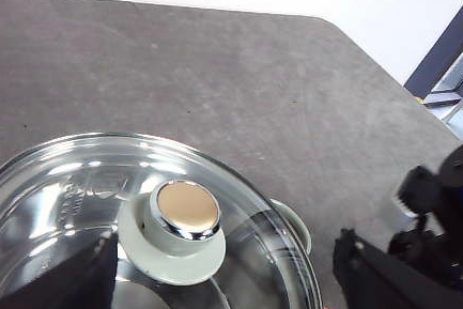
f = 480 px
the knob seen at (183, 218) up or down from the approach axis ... Down.
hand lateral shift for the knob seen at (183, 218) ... 0.027 m to the left.
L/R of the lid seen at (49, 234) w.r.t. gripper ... Left.
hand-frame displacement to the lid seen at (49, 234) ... 0.126 m to the left, 0.104 m down, 0.192 m forward.
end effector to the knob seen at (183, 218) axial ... 0.140 m.
